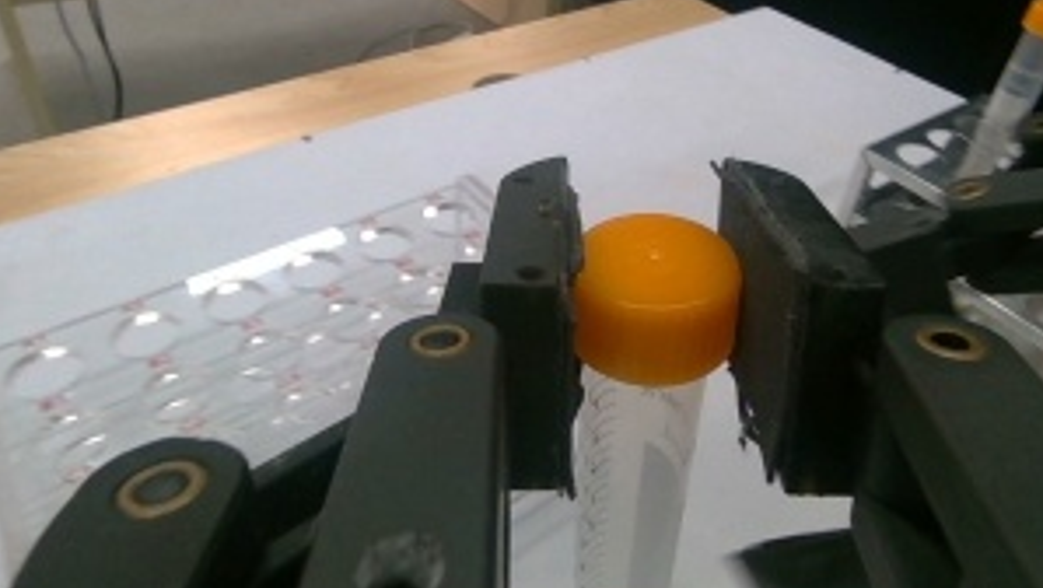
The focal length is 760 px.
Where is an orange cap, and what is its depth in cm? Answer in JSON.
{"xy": [656, 292], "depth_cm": 8.3}
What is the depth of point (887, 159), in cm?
30.6
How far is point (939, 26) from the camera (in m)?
1.14
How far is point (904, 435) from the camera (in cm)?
6.6
